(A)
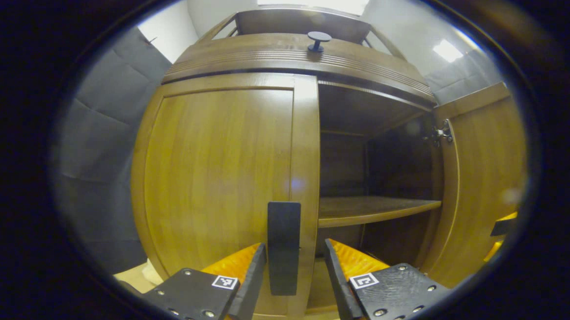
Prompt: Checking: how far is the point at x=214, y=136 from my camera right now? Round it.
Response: approx. 17 centimeters

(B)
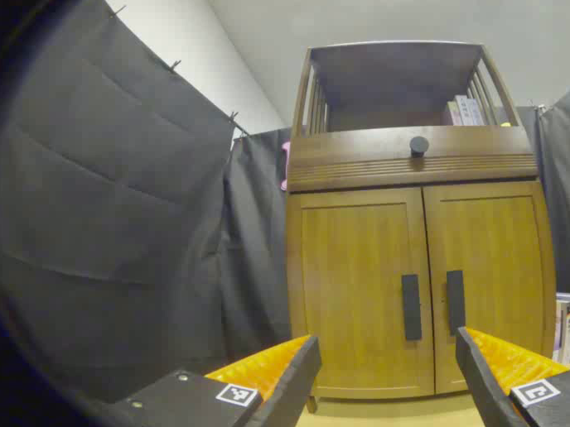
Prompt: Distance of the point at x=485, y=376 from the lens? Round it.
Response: approx. 7 centimeters

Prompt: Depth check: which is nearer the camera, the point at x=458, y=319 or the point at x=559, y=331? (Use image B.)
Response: the point at x=458, y=319

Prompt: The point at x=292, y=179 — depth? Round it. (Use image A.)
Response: approx. 16 centimeters

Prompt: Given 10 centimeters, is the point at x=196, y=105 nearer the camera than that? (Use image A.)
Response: nope

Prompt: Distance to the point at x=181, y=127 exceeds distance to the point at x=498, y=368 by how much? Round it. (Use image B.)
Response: approx. 88 centimeters

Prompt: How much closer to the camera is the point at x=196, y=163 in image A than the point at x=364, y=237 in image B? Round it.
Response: 18 centimeters

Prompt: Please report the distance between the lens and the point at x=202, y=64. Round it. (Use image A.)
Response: approx. 18 centimeters

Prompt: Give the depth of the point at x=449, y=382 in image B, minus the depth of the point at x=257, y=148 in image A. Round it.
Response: 10 centimeters

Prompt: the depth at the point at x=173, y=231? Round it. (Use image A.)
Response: approx. 15 centimeters

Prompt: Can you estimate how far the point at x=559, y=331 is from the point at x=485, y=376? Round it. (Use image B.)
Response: approx. 69 centimeters

